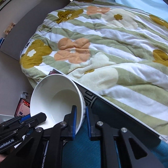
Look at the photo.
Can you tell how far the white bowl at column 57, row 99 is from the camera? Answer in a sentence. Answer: Looking through the camera, the white bowl at column 57, row 99 is about 15.4 centimeters away.
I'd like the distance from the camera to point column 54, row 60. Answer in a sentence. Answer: Point column 54, row 60 appears at a camera distance of 44.2 centimeters.
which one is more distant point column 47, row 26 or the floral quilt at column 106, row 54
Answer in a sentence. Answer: From the camera's viewpoint, the farther of point column 47, row 26 and the floral quilt at column 106, row 54 is point column 47, row 26.
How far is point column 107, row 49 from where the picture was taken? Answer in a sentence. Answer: The z-distance from the camera to point column 107, row 49 is 38.6 centimeters.
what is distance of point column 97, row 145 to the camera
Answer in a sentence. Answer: From where the picture was taken, point column 97, row 145 is about 10.9 centimeters away.
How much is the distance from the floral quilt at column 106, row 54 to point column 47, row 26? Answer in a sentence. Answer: The real-world distance between the floral quilt at column 106, row 54 and point column 47, row 26 is approximately 62.1 centimeters.
